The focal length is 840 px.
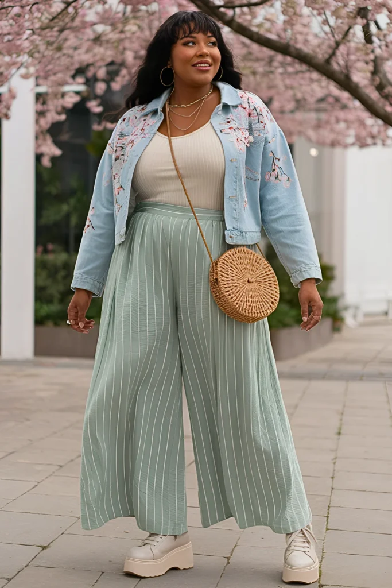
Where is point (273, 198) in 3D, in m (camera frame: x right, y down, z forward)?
(0.24, -0.30, 2.62)

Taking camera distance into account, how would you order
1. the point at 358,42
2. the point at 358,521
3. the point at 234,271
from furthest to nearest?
the point at 358,42
the point at 358,521
the point at 234,271

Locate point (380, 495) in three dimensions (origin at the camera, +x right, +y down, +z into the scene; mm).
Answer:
(798, 872, 3619)

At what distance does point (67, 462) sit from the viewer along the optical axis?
4.16 m

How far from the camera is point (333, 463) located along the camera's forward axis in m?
4.21

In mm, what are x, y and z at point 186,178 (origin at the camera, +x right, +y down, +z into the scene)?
(-30, -352, 2553)

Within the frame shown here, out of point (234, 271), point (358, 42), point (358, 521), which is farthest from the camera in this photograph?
point (358, 42)

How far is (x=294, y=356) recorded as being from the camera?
911 cm

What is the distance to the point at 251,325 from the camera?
2.58m

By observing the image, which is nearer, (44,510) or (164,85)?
(164,85)

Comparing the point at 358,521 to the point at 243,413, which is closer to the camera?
the point at 243,413

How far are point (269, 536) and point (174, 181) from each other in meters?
1.34

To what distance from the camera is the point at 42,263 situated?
977 cm

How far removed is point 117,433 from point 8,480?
138cm

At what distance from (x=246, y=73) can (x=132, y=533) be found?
6485mm

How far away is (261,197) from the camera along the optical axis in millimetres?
2660

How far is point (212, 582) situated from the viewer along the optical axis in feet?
8.38

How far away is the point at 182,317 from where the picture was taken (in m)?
2.58

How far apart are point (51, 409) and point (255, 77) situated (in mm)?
4728

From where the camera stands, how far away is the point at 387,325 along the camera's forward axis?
13.4m

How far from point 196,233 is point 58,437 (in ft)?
8.36

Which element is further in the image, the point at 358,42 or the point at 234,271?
the point at 358,42

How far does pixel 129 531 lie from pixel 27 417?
2.46 m
